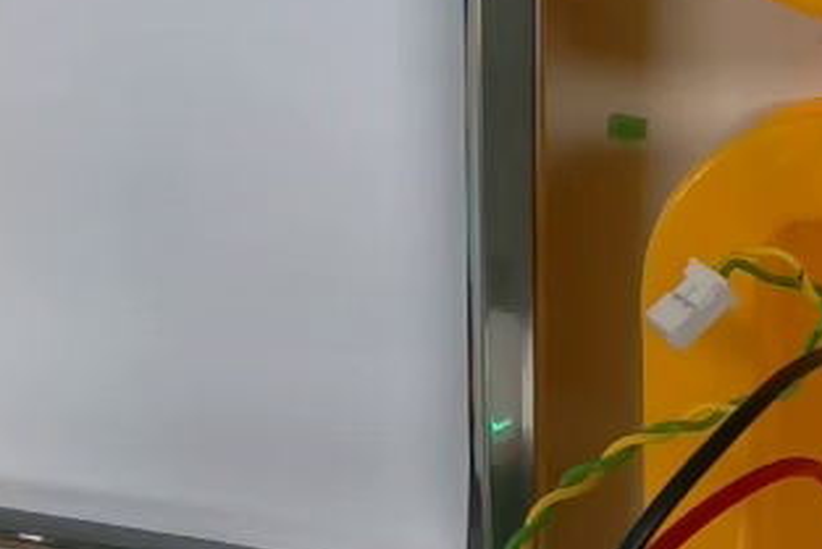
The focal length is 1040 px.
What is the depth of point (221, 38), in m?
0.226
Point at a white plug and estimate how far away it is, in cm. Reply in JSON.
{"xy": [699, 300], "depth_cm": 14.3}
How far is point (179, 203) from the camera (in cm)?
24.1
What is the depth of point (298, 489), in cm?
25.8
